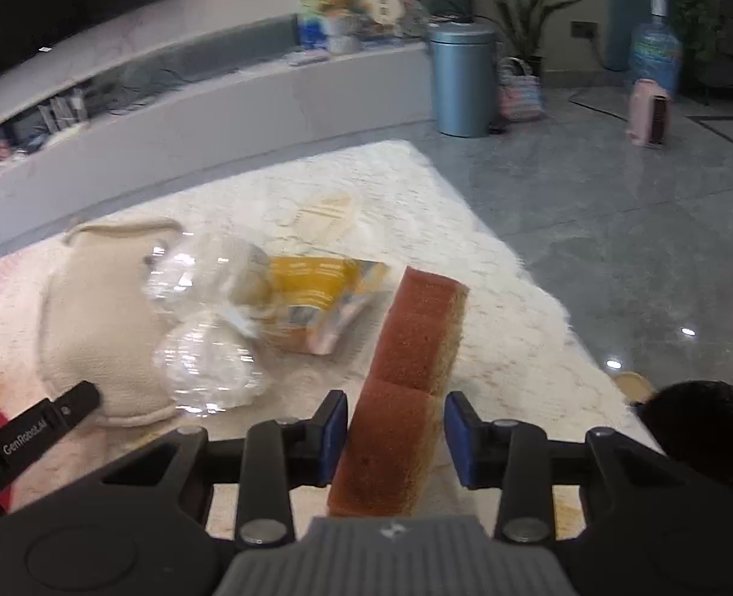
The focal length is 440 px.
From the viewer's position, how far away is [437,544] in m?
0.053

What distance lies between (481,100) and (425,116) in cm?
26.4

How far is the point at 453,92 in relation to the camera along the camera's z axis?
53.23 inches

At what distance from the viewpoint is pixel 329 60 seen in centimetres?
139.1

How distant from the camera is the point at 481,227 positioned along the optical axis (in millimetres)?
349

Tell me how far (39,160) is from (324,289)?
5.567ft

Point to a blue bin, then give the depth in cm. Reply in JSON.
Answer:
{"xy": [464, 78], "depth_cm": 130.4}

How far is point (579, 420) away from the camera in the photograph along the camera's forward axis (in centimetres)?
20.6

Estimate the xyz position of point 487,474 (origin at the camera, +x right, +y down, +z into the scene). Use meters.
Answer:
(0.026, 0.039, 0.090)

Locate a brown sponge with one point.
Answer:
[403,390]

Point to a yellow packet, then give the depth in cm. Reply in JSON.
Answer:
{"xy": [326, 305], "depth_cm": 25.6}

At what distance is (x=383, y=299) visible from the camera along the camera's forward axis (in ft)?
0.974

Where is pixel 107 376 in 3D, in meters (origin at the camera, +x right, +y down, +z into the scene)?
(-0.156, 0.047, 0.234)

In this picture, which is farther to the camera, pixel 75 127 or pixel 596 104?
pixel 596 104

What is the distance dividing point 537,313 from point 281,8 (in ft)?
5.396

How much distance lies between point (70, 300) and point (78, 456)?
100mm

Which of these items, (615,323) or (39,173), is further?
(39,173)

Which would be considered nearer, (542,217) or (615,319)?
(615,319)

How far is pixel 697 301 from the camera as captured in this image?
739 mm

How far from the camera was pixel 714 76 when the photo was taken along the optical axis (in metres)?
1.541
